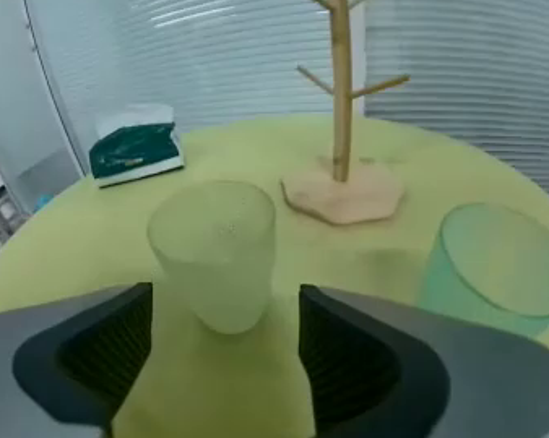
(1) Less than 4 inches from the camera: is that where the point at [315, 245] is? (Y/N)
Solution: N
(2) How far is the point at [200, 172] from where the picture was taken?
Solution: It's 14.8 inches away.
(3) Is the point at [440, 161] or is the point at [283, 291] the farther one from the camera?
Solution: The point at [440, 161], it's more distant.
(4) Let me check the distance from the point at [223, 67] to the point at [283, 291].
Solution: ~22.9 inches
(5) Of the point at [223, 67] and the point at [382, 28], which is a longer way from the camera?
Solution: The point at [223, 67] is the farther one.
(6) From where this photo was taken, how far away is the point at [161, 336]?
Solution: Roughly 7.0 inches.
